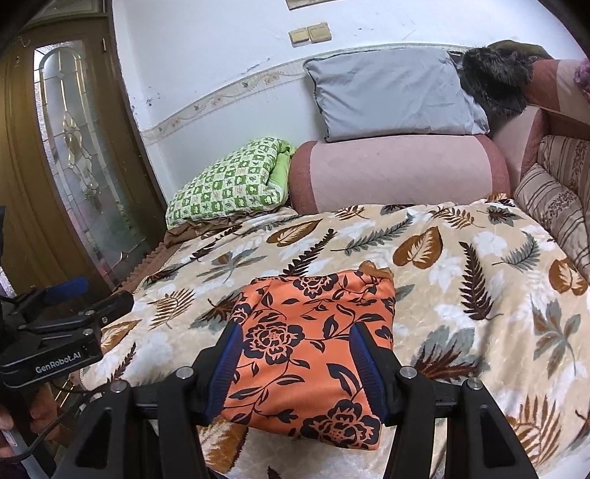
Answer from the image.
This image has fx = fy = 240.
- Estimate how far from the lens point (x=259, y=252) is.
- 24.6 inches
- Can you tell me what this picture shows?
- A two-fingered gripper is held in front of an orange cloth with black flowers, which lies on a leaf-patterned cover with pillows and cushions behind it.
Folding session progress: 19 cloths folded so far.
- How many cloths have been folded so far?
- 19 cloths
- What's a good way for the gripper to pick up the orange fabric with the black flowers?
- Pinch a fold and lift gently
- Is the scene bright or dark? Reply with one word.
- Bright
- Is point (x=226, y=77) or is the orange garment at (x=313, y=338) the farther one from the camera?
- point (x=226, y=77)
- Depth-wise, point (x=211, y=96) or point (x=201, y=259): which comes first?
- point (x=201, y=259)
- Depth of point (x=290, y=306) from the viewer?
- 13.7 inches
